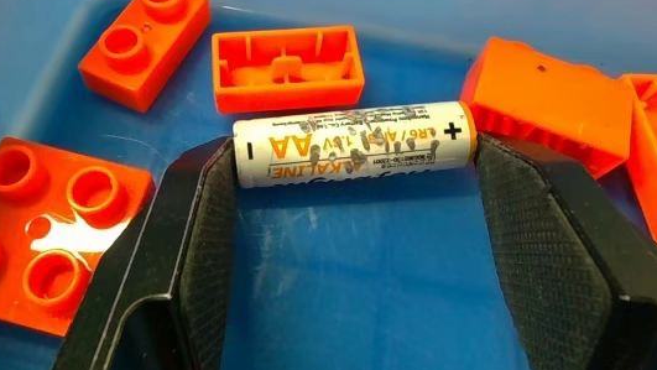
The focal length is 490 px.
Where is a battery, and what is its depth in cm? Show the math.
Pixel: (416, 137)
Opposite edges: (235, 155), (475, 133)
Size in pixels = √((475 - 235)² + (155 - 133)²) = 241 px
Actual size ≈ 5.2 cm
Depth = focal length · actual size / size in pixels = 490 · 5.2 / 241 = 10.6 cm
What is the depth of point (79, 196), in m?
0.094
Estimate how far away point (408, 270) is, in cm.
10.6
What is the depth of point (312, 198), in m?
0.113
